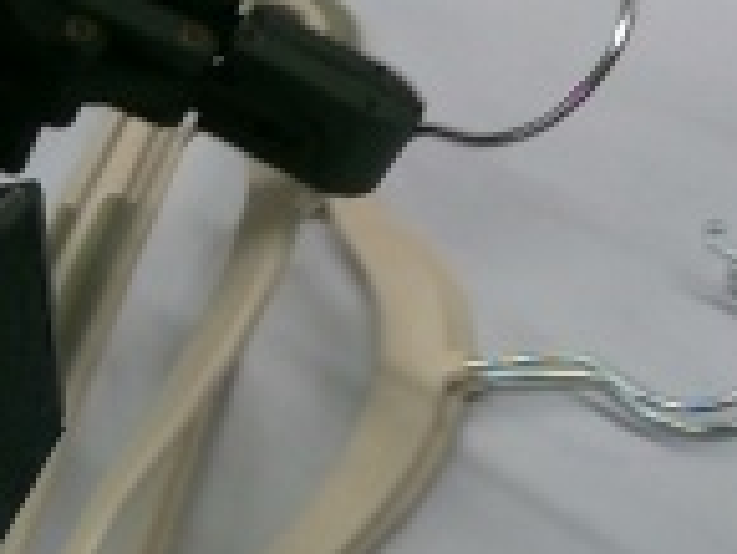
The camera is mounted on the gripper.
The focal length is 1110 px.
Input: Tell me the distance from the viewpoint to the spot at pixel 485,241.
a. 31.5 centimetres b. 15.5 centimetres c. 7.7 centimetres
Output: a. 31.5 centimetres
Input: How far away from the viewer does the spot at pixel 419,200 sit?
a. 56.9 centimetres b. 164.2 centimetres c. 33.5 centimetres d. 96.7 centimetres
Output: c. 33.5 centimetres
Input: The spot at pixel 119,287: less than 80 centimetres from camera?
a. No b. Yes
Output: b. Yes
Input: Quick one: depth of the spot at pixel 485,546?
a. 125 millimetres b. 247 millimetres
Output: b. 247 millimetres
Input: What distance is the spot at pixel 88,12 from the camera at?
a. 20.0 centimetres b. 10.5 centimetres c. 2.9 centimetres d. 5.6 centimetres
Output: a. 20.0 centimetres
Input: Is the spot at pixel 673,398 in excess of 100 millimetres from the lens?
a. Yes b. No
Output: a. Yes
